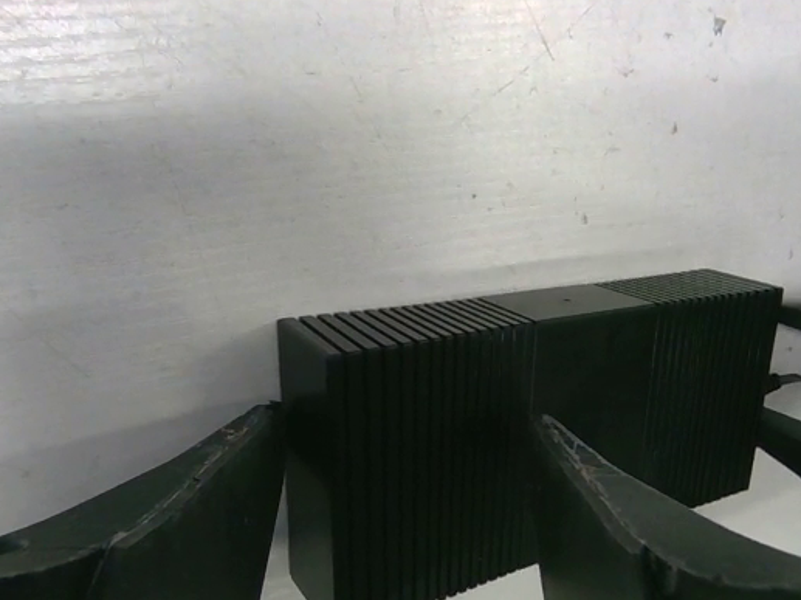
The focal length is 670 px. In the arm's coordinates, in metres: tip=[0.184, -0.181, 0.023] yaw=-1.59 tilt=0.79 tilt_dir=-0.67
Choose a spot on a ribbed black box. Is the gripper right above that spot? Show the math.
Ribbed black box: at (629, 355)
Going straight down, the gripper lands at: (403, 423)
Error right in the picture ≈ 0.059 m
Error up in the picture ≈ 0.009 m
Picture right, in the arm's axes = (cos(yaw), sin(yaw)) = (cos(-1.59), sin(-1.59)) = (-0.019, -1.000)
Picture up, in the arm's axes = (-sin(yaw), cos(yaw)) = (1.000, -0.019)
Move = error right × picture right + error up × picture up = 0.059 × (-0.019, -1.000) + 0.009 × (1.000, -0.019) = (0.008, -0.059) m
Goal = tip + move = (0.184, -0.181) + (0.008, -0.059) = (0.192, -0.240) m
Distance to move = √(0.008² + (-0.059)²) = 0.060 m
Lined up (within 0.02 m)? 0.060 ≥ 0.02, so no
